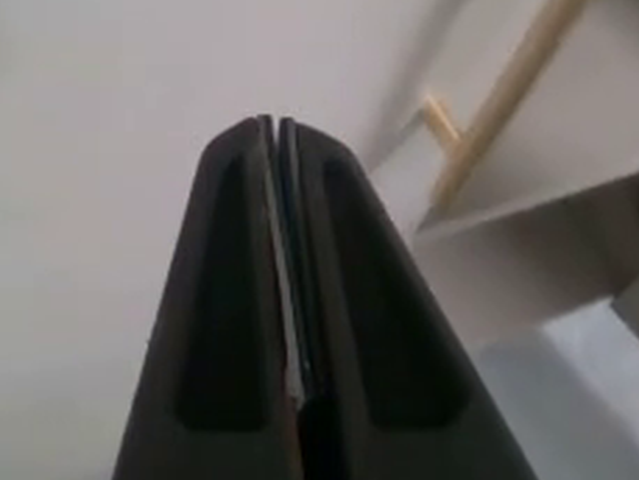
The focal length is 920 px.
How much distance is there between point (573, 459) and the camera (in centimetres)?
89.7

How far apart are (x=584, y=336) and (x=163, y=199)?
0.694 m

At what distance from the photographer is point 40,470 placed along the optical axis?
59.0 cm

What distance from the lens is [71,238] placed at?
1.150 ft

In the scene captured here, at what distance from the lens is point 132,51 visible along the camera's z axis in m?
0.267

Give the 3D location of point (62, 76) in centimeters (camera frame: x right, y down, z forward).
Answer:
(-7.6, -4.8, 26.1)

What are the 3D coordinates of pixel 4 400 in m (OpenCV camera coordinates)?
(-0.165, 0.084, 0.464)

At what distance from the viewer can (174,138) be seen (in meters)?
0.320

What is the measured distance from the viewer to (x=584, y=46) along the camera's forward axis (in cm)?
65.8

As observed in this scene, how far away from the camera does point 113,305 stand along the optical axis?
0.422 meters

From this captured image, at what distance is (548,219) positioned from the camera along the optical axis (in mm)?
938

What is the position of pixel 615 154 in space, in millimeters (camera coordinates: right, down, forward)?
(191, -56, 619)

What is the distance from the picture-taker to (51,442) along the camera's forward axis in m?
0.553
